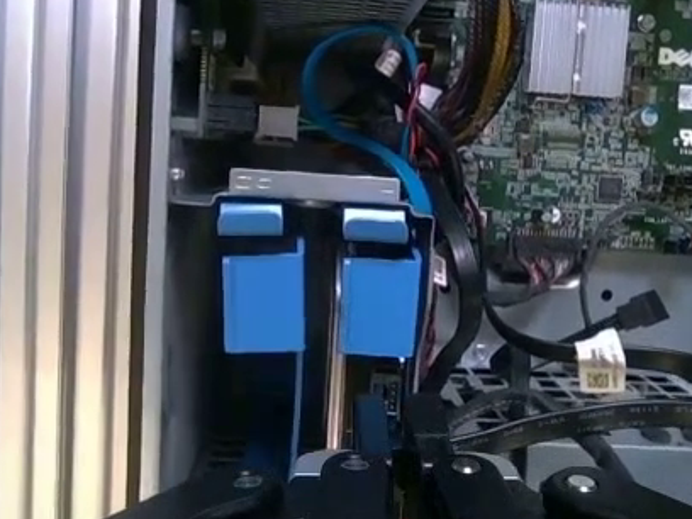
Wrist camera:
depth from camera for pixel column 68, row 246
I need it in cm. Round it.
roughly 33 cm
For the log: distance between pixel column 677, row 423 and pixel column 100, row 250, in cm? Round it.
roughly 26 cm
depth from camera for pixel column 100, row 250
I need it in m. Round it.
roughly 0.33 m
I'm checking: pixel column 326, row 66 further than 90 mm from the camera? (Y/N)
Y
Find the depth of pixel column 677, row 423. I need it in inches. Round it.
roughly 7 in
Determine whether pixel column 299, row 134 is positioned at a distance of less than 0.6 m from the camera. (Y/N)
Y
